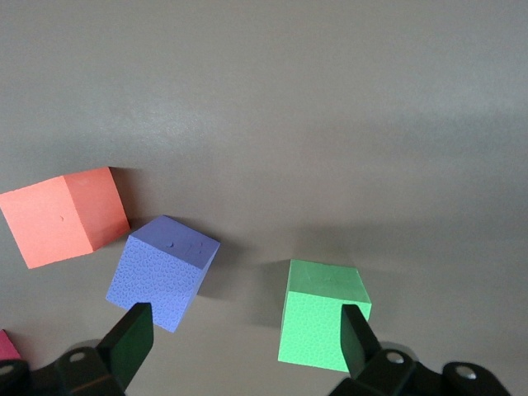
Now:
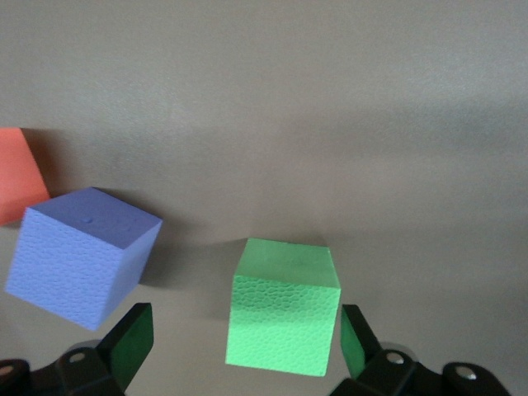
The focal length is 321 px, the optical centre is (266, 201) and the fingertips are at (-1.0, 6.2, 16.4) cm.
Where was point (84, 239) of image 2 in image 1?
[172, 261]
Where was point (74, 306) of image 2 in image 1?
[159, 312]
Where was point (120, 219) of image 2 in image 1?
[191, 243]
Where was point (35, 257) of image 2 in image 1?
[131, 274]
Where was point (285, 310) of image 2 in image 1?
[327, 319]
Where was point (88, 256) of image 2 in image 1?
[174, 274]
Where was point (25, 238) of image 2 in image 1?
[126, 258]
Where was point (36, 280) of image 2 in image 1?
[131, 291]
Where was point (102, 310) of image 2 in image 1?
[181, 316]
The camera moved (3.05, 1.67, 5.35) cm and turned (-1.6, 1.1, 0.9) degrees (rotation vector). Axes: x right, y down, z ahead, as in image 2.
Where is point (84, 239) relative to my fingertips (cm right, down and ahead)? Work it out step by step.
In image 1: (172, 261)
Lens distortion: small
Corrected for the turn = (172, 261) rotated by (1.6, -1.1, -0.9) degrees = (167, 254)
Disparity in x = 167 - 84 = 83 px
Pixels from centre = 167 - 266 = -99 px
Depth = (focal length * move right - pixels from centre * move ahead) / disparity = (321 * 3.05 - (-99) * 5.35) / 83 = (979.05 - (-529.65)) / 83 = 1508.7 / 83 = 18.2 cm
Right of the camera = (x - centre x) * depth / focal length = (84 - 266) * 18.2 / 321 = -10.3 cm
Down from the camera = (y - centre y) * depth / focal length = (239 - 201) * 18.2 / 321 = 2.2 cm
From the fingertips = (right, down, depth) - fingertips = (-10.3, 2.2, 18.2) - (-1.0, 6.2, 16.4) = (-9.3, -4.0, 1.8) cm
If I closed now, would that point be between the fingertips? no
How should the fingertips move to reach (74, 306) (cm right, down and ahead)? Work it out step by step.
In image 1: (159, 312)
Lens distortion: small
Corrected for the turn = (159, 312) rotated by (1.6, -1.1, -0.9) degrees = (155, 304)
Disparity in x = 155 - 74 = 81 px
Pixels from centre = 155 - 266 = -111 px
Depth = (focal length * move right - pixels from centre * move ahead) / disparity = (321 * 3.05 - (-111) * 5.35) / 81 = (979.05 - (-593.85)) / 81 = 1572.9 / 81 = 19.4 cm
Right of the camera = (x - centre x) * depth / focal length = (74 - 266) * 19.4 / 321 = -11.6 cm
Down from the camera = (y - centre y) * depth / focal length = (306 - 201) * 19.4 / 321 = 6.3 cm
From the fingertips = (right, down, depth) - fingertips = (-11.6, 6.3, 19.4) - (-1.0, 6.2, 16.4) = (-10.6, 0.1, 3.0) cm
If I closed now, would that point be between the fingertips? no
